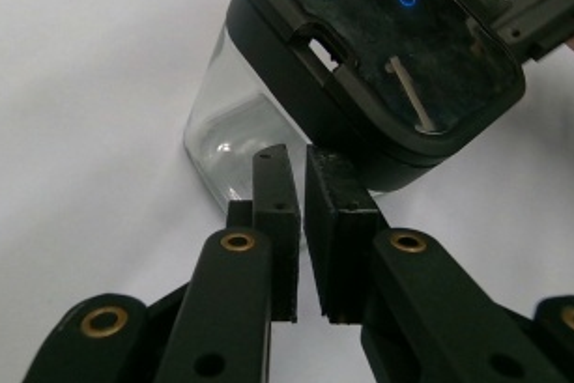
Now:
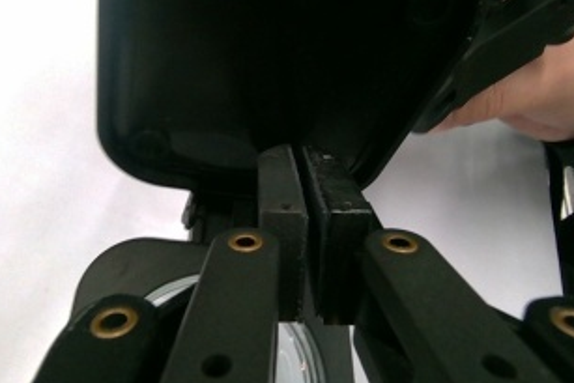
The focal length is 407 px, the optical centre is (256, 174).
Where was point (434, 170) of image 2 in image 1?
[541, 126]
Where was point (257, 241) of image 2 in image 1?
on the gripper
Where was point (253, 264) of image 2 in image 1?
on the gripper
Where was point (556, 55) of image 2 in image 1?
out of view
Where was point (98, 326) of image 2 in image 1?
on the gripper
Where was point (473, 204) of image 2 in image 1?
out of view
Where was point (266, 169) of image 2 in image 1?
on the gripper
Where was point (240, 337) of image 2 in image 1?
on the gripper
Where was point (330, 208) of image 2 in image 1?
on the gripper
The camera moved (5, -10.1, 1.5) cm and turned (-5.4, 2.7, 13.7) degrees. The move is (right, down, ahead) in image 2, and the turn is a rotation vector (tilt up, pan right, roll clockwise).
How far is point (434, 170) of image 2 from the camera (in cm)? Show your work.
In image 1: (541, 126)
Lens distortion: small
Corrected for the turn = (541, 126) rotated by (5.4, -2.7, -13.7) degrees = (496, 25)
Parallax in y = 25 - 170 = -145 px
Pixels from centre = 25 - 174 = -149 px
Depth = (focal length × move down - pixels from centre × move ahead) / parallax = (407 × (-10.1) - (-149) × 1.5) / (-145) = (-4110.7 - (-223.5)) / (-145) = -3887.2 / (-145) = 26.8 cm
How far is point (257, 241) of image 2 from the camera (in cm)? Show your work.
In image 1: it moves with the camera, so can't triangulate
Depth ≈ 7.4 cm
